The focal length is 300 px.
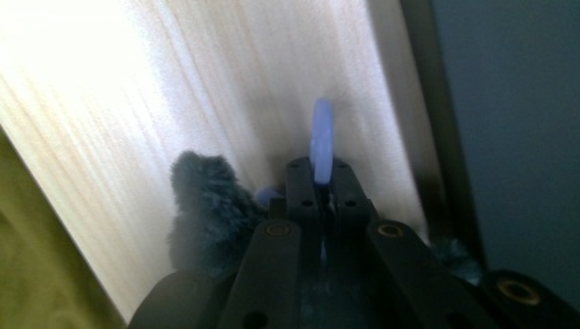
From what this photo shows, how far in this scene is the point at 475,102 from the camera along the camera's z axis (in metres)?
0.091

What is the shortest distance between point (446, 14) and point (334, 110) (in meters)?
0.042

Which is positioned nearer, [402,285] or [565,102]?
[402,285]

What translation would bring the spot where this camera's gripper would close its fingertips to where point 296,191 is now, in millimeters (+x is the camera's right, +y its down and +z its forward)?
(-7, 1, -33)

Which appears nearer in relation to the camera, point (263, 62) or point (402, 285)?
point (402, 285)

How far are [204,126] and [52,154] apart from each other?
0.067 m

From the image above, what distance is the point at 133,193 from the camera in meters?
0.120

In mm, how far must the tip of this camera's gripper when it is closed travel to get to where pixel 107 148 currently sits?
80

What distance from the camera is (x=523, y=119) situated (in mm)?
91

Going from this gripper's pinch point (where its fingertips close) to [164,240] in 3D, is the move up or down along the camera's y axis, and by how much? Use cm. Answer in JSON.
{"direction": "down", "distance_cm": 2.5}

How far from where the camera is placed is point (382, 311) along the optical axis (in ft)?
0.209

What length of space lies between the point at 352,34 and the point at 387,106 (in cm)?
2.5

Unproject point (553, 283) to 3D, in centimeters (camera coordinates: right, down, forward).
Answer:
(9.6, 4.3, 10.8)

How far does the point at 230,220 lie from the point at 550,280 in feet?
0.384

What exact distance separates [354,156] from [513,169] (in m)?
0.051

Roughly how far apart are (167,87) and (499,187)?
0.387 ft

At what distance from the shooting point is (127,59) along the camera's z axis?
0.333 ft

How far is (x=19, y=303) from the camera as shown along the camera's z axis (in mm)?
198

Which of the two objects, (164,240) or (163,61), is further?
(164,240)

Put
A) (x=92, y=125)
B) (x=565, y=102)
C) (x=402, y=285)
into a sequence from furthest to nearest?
(x=92, y=125), (x=565, y=102), (x=402, y=285)

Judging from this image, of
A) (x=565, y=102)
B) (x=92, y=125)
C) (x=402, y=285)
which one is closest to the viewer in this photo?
(x=402, y=285)

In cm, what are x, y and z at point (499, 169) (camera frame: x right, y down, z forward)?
(6.9, 0.2, 9.7)

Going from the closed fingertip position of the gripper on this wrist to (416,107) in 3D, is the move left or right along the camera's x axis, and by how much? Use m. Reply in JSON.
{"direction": "right", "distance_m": 0.032}

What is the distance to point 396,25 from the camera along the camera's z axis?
0.088 metres

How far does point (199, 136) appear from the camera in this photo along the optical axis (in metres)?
0.108

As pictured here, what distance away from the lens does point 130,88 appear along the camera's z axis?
105mm

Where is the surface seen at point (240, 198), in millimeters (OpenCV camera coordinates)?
(-15, 11, 93)
